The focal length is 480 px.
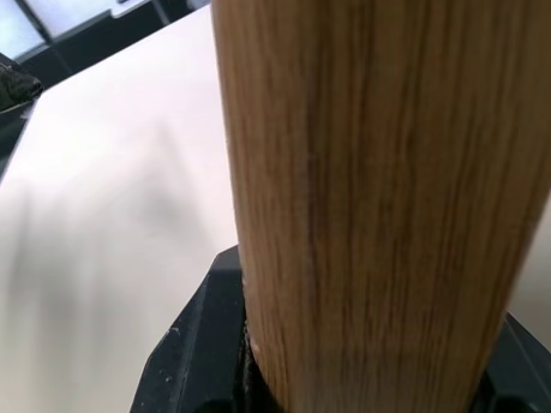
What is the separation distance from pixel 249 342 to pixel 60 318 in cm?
21.6

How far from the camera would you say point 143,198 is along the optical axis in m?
0.30

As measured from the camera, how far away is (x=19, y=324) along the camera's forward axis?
0.26 meters

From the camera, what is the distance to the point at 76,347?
0.22 meters

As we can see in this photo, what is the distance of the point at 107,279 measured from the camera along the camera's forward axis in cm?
25.5

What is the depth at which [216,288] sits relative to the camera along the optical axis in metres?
0.07

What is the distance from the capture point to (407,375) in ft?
0.19

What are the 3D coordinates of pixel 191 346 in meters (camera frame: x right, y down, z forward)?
(-0.011, 0.018, 0.062)

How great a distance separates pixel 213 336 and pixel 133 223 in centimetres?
23.5

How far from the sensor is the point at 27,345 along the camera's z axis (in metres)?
0.24

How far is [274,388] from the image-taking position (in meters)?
0.06

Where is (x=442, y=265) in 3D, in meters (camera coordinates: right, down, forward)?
(0.018, 0.007, 0.052)

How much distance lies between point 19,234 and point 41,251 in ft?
0.15

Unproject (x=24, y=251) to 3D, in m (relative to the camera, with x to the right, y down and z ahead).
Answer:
(-0.169, 0.030, 0.318)

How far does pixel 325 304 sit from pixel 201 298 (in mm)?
23

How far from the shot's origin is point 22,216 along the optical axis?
364 mm

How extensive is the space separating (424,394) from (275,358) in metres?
0.02
